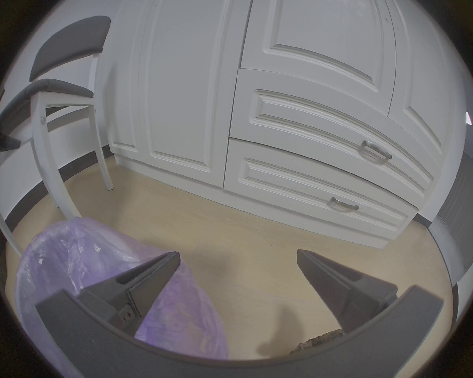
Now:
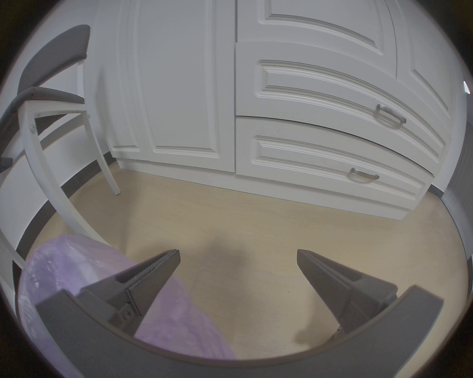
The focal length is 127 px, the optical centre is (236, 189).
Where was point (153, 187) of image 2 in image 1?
[145, 189]
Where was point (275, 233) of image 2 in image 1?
[252, 249]
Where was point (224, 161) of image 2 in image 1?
[214, 176]
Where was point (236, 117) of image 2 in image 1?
[229, 138]
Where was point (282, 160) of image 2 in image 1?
[267, 183]
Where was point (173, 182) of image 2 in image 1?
[164, 187]
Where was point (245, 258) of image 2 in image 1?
[220, 269]
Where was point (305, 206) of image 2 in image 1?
[285, 227]
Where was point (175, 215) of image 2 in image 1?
[162, 220]
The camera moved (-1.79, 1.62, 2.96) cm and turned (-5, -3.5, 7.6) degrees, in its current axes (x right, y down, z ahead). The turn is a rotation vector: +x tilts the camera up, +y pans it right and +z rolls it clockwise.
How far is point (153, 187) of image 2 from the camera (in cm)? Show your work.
In image 1: (145, 189)
Lens distortion: too large to triangulate
Depth ≈ 49.7 cm
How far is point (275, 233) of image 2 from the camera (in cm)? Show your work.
In image 1: (252, 249)
Lens distortion: small
Corrected for the turn = (252, 249) rotated by (5, 3.5, -7.6) degrees = (266, 234)
Disparity in x = 266 − 275 = -9 px, too small to triangulate
Depth ≈ 33.9 cm
